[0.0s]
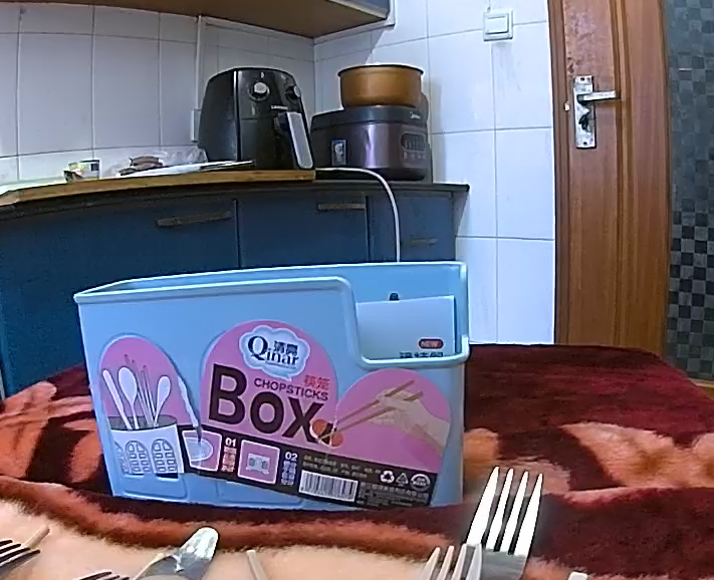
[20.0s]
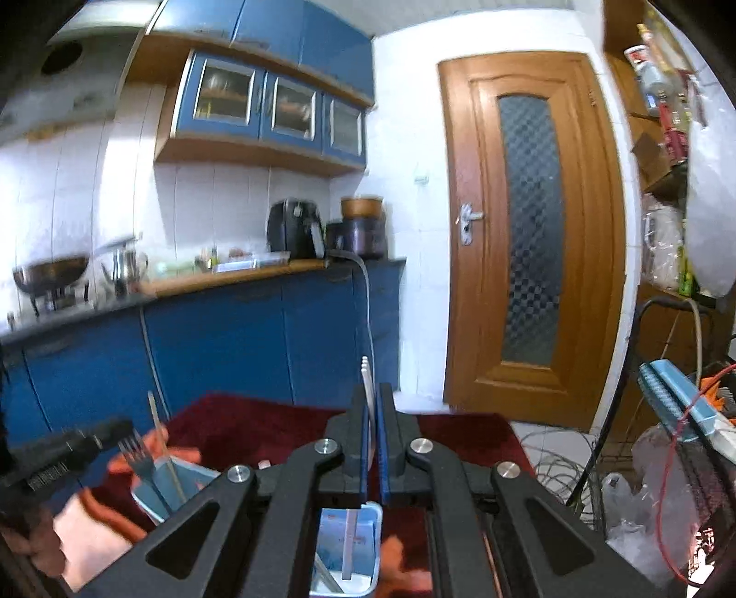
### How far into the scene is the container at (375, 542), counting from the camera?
The depth is 14.0 centimeters.

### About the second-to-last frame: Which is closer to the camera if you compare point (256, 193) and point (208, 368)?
Point (208, 368).

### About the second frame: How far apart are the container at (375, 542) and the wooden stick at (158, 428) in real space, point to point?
About 19.2 centimeters apart.

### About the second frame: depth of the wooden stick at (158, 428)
The depth is 17.6 centimeters.

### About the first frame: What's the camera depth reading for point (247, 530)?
Roughly 24.9 centimeters.

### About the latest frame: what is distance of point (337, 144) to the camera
Roughly 124.1 centimeters from the viewpoint.

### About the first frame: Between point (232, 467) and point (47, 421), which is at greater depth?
Point (47, 421) is more distant.

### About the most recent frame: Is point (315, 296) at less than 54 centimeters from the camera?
nope

